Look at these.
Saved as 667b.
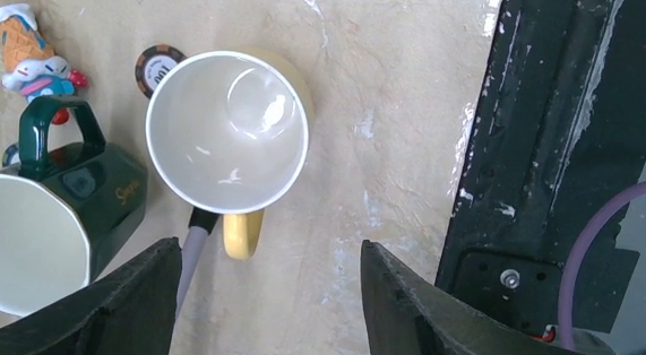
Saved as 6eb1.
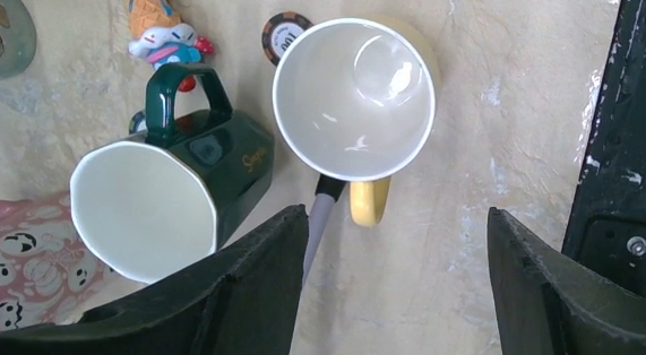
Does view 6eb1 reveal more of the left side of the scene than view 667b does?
Yes

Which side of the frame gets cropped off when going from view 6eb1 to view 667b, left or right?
Left

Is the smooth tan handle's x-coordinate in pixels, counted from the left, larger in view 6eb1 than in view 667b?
Yes

